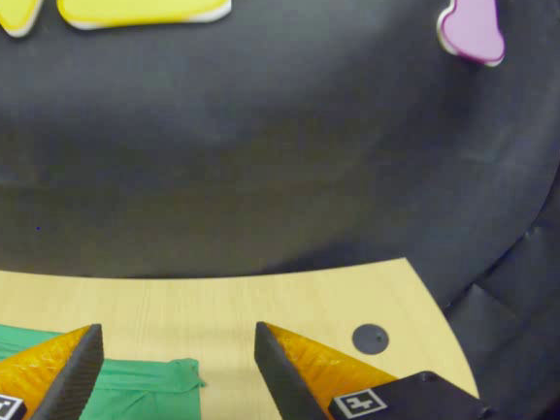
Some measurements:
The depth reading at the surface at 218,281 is 16.4 in.
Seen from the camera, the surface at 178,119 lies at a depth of 10.1 in.
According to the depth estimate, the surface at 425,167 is 15.1 in from the camera.
